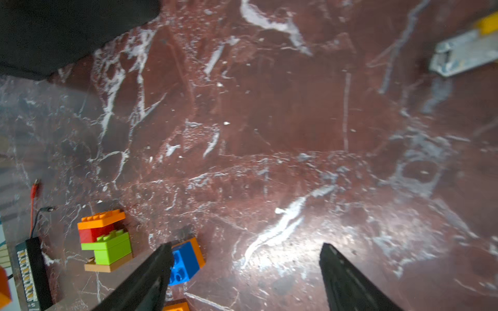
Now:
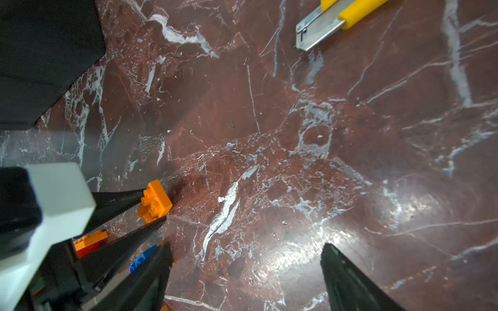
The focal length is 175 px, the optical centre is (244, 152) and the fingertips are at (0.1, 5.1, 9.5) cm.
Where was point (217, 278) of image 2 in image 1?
[256, 290]
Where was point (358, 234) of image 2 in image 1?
[445, 284]
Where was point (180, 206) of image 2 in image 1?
[225, 206]
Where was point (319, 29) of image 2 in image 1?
[468, 56]
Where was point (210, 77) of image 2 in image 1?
[295, 76]
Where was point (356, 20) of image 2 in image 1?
out of view
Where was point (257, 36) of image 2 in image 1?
[369, 42]
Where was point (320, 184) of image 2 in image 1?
[411, 223]
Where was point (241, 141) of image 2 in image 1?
[319, 155]
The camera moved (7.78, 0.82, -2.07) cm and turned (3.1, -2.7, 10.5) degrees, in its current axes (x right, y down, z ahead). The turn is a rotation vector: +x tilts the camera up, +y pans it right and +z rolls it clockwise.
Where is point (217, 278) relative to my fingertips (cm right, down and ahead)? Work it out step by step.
Match in image 1: (256, 290)
Lens distortion: small
With the camera's turn undone = (256, 290) rotated by (-3.1, 2.7, -10.5) degrees = (292, 302)
Shift in x = 292 - 217 = 75 px
Pixels from centre = 292 - 244 = 48 px
Depth = (focal length · move right - pixels from centre · move ahead) / shift = (175 · 7.78 - 48 · (-2.07)) / 75 = (1361.5 - (-99.36)) / 75 = 1460.86 / 75 = 19.5 cm
Right of the camera ≈ -3.0 cm
Down from the camera ≈ 13.1 cm
Offset = (right, down, depth) - fingertips = (-3.0, 13.1, 19.5) - (0.1, 5.1, 9.5) = (-3.1, 8.0, 10.0) cm
Between the fingers? no
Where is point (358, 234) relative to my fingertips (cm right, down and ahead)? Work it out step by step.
Match in image 1: (445, 284)
Lens distortion: small
With the camera's turn undone = (445, 284) rotated by (-3.1, 2.7, -10.5) degrees = (498, 264)
Shift in x = 498 - 358 = 140 px
Pixels from centre = 498 - 244 = 254 px
Depth = (focal length · move right - pixels from centre · move ahead) / shift = (175 · 7.78 - 254 · (-2.07)) / 140 = (1361.5 - (-525.78)) / 140 = 1887.28 / 140 = 13.5 cm
Right of the camera ≈ 8.8 cm
Down from the camera ≈ 5.9 cm
Offset = (right, down, depth) - fingertips = (8.8, 5.9, 13.5) - (0.1, 5.1, 9.5) = (8.7, 0.8, 4.0) cm
Between the fingers? no
